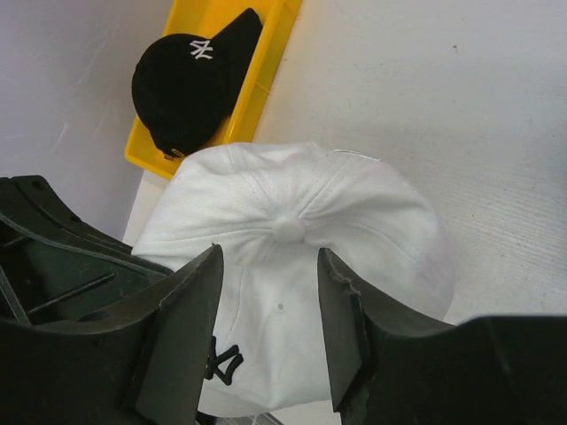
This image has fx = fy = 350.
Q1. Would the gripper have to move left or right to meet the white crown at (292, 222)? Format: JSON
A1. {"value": "right"}

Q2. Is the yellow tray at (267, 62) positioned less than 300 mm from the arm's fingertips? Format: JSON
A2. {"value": false}

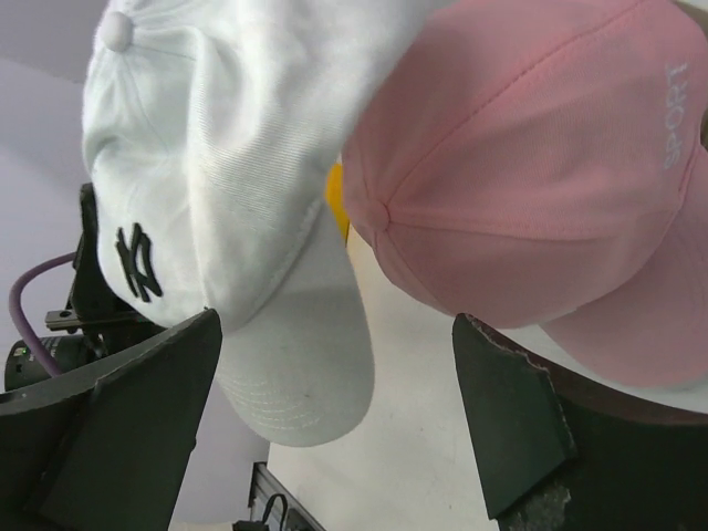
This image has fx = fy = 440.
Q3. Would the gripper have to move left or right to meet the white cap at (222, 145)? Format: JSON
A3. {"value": "left"}

